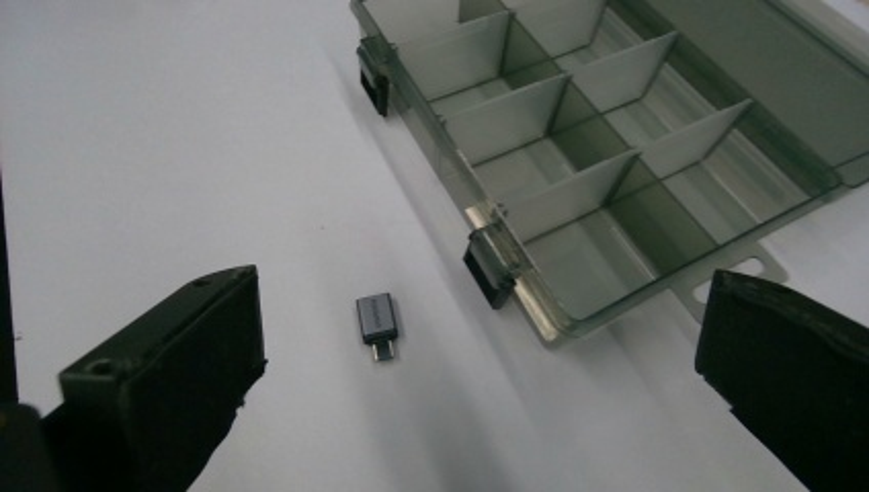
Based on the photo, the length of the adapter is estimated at 26 millimetres.
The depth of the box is 198 millimetres.
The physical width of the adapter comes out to 14 millimetres.
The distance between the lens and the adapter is 179 millimetres.
